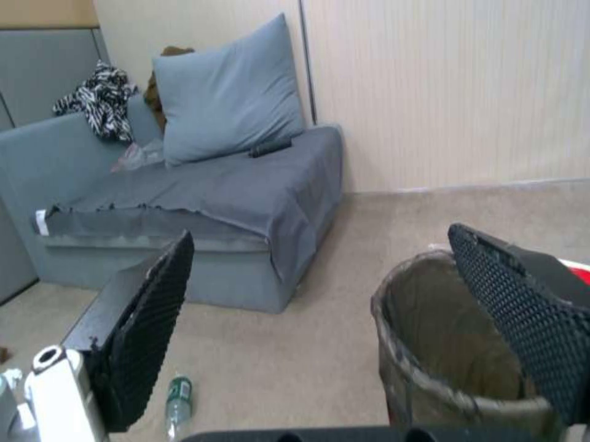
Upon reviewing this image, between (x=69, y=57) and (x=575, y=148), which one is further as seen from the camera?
(x=69, y=57)

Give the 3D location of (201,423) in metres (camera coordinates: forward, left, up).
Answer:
(0.666, 0.203, -0.325)

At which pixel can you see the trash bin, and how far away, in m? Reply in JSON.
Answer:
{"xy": [442, 349], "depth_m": 0.502}

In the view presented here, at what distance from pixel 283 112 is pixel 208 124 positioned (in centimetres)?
32.6

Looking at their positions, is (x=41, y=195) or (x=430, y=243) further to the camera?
(x=41, y=195)

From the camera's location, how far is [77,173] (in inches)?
57.47

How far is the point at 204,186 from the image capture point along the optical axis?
0.991 meters

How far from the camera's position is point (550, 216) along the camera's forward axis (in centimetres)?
100.9

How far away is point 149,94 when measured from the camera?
5.005 ft

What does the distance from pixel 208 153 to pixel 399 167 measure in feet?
2.805

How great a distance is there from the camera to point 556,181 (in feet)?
3.862

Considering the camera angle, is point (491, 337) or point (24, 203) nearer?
point (491, 337)

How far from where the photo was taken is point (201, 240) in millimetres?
895

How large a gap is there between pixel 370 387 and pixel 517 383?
0.280 m

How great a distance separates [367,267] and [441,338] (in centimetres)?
51.3

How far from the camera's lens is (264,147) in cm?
121.2

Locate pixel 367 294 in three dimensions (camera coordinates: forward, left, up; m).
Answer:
(0.909, -0.223, -0.154)

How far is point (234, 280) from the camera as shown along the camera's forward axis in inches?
36.26
